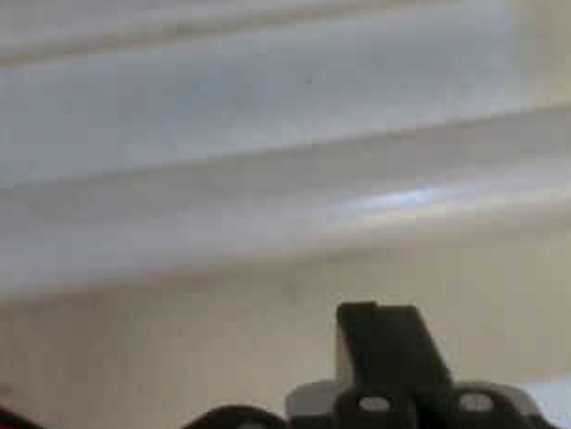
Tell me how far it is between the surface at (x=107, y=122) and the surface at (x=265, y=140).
about 4.5 centimeters
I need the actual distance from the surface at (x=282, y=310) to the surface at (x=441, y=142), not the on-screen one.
about 11.8 centimeters
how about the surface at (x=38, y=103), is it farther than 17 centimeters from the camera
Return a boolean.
true
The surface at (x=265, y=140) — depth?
about 31.3 centimeters
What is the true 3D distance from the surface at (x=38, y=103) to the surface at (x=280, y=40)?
about 7.2 centimeters
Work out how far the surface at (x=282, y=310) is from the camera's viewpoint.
about 29.9 centimeters
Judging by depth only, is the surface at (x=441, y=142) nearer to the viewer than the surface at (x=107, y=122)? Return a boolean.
true
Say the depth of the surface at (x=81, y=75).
about 31.7 centimeters
